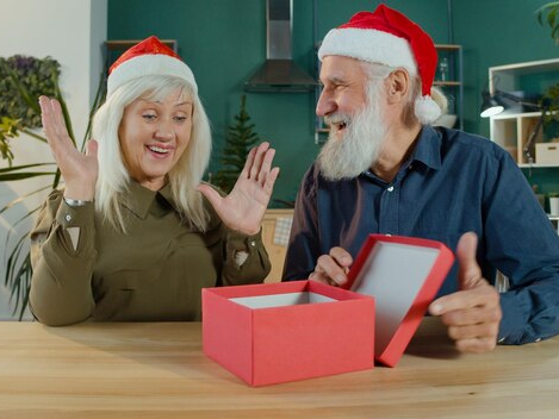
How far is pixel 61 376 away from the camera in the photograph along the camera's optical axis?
34.3 inches

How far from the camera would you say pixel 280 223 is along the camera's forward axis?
5.07 metres

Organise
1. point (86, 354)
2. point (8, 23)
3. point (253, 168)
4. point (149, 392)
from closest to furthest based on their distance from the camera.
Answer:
point (149, 392)
point (86, 354)
point (253, 168)
point (8, 23)

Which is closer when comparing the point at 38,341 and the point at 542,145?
the point at 38,341

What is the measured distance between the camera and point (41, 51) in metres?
4.74

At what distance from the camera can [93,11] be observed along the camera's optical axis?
504cm

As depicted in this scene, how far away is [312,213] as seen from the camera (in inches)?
68.3

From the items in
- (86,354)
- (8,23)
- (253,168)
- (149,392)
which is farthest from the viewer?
(8,23)

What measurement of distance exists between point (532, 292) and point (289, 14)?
4999mm

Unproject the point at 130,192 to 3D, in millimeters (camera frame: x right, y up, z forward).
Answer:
(-429, 50, 1736)

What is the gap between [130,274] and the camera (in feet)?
5.56

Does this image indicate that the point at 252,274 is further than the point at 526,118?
No

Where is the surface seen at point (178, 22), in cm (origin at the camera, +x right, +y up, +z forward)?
(-100, 185, 594)

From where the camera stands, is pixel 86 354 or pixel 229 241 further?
pixel 229 241

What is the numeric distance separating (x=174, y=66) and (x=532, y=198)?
1089 millimetres

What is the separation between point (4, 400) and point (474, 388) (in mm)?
628

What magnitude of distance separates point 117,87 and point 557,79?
4659 mm

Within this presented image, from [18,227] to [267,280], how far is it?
2.06 metres

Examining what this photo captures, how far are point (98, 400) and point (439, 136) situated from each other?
122 cm

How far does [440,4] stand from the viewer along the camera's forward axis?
20.3 feet

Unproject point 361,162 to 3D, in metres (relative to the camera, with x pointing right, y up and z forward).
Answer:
(0.22, 0.13, 1.61)

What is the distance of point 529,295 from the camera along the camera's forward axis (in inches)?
47.2

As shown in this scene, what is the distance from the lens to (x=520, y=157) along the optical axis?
5.27 m
